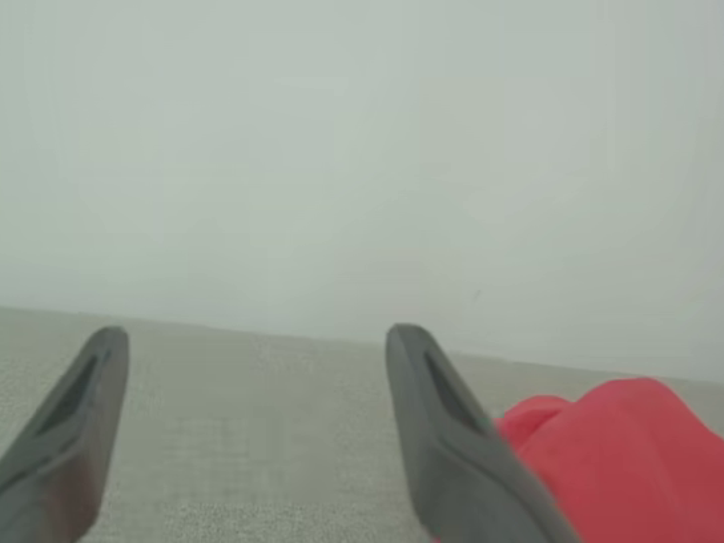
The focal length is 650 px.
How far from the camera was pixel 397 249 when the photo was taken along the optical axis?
0.669 metres

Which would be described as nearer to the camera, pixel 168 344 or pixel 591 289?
pixel 168 344

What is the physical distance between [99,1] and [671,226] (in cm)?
59.9

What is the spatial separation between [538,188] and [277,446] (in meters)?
0.434

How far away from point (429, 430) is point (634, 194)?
668 millimetres

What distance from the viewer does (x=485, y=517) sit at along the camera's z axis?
7.5cm

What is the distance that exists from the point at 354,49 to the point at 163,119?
18.6cm

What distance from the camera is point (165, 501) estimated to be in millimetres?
286

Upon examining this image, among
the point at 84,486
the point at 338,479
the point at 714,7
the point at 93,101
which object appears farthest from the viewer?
the point at 714,7

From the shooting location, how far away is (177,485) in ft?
0.980

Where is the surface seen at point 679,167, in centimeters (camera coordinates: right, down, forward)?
(30.8, -10.1, 69.5)

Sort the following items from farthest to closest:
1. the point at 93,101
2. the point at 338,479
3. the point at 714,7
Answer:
1. the point at 714,7
2. the point at 93,101
3. the point at 338,479

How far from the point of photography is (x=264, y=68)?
1.951 feet

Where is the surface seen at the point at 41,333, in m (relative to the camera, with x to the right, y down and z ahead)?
(-0.228, 0.043, 0.427)

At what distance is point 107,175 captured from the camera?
0.595 meters

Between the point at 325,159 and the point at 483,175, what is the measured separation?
15.6cm

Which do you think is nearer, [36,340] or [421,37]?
[36,340]

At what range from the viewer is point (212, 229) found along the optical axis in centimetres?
62.9

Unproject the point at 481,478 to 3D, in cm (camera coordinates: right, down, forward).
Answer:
(1.4, 2.5, 7.9)

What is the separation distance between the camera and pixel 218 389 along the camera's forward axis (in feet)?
1.279

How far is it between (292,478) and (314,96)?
0.395 metres

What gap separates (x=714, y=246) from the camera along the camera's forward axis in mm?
730
